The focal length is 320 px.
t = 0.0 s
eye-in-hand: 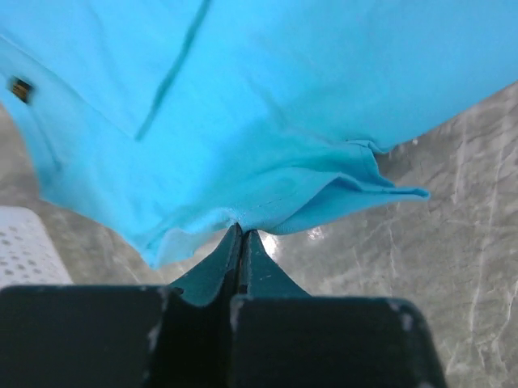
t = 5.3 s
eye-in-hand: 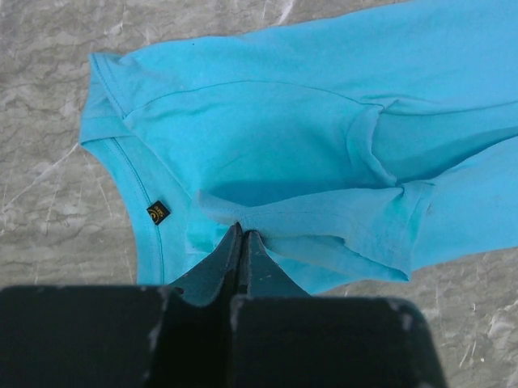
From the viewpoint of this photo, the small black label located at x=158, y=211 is 0.271 metres away.
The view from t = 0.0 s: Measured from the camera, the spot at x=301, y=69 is 0.247 metres away.
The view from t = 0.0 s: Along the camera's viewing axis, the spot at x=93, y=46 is 0.264 metres out.
